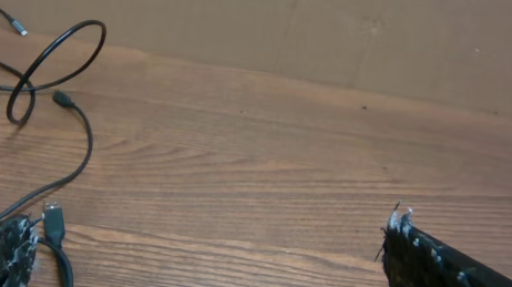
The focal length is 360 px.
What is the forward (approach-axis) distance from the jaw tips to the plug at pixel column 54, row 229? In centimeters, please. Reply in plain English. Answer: The plug at pixel column 54, row 229 lies ahead of the gripper tips, along the gripper axis, by 13.6 cm.
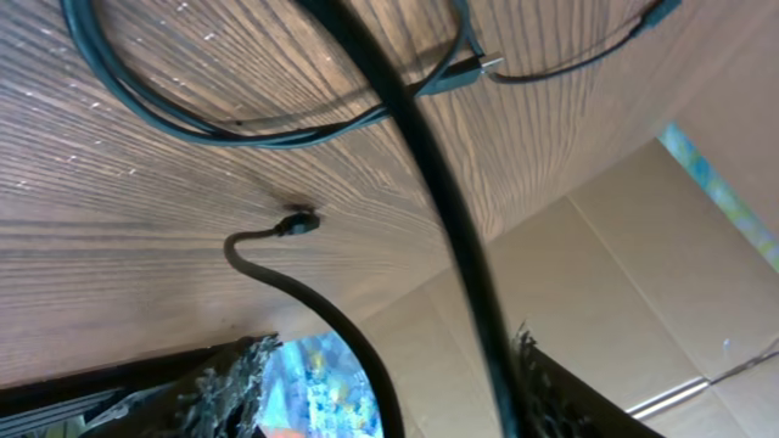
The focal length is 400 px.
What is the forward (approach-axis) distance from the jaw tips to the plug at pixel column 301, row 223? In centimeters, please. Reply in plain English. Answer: The plug at pixel column 301, row 223 lies ahead of the gripper tips, along the gripper axis, by 17.8 cm.
